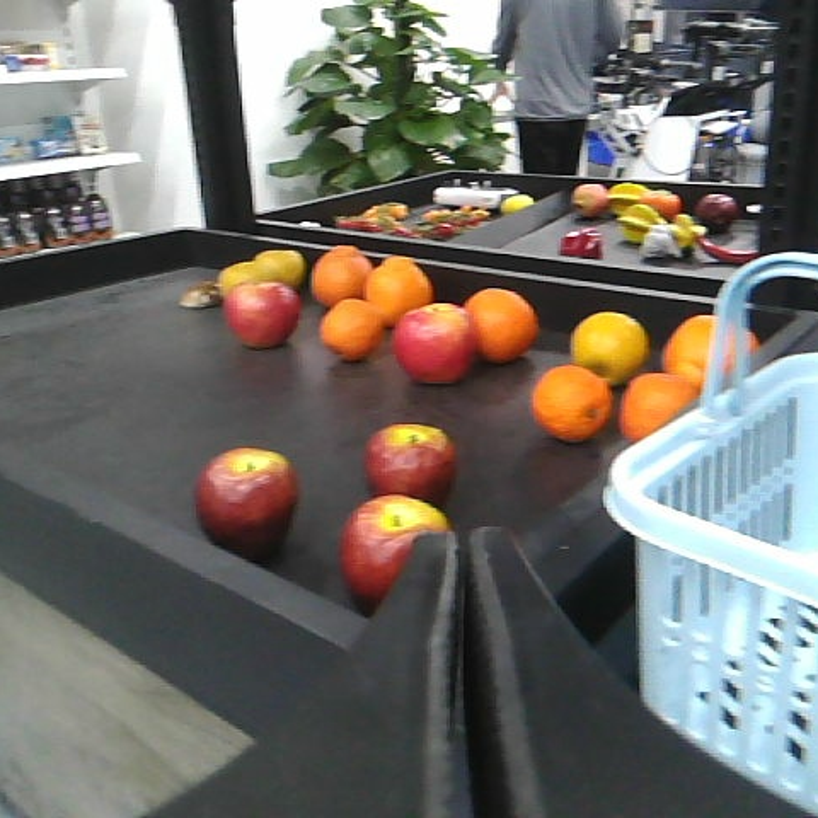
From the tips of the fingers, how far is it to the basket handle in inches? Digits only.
14.7
